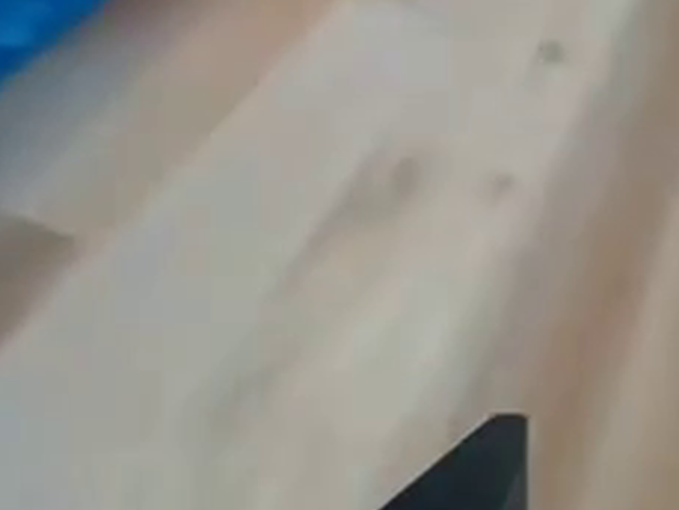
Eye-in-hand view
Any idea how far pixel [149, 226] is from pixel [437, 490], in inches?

Approximately 7.2 inches.

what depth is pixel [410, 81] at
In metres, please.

Approximately 0.308 metres.

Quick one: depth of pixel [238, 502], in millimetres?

Approximately 201 millimetres.

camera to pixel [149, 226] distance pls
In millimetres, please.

Approximately 256 millimetres.

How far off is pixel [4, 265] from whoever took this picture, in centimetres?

Approximately 24.4 centimetres.

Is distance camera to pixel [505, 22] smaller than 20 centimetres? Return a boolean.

False

